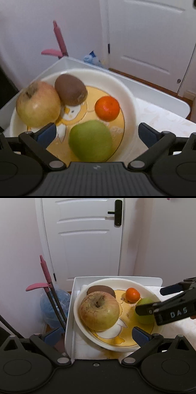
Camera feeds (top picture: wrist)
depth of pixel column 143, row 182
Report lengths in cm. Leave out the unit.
4.6
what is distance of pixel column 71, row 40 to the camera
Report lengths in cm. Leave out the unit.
92.3
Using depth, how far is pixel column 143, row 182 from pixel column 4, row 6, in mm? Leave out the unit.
738
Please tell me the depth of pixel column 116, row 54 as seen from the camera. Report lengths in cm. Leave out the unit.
130.7
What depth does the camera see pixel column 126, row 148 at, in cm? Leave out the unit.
16.4
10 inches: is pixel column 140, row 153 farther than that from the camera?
No
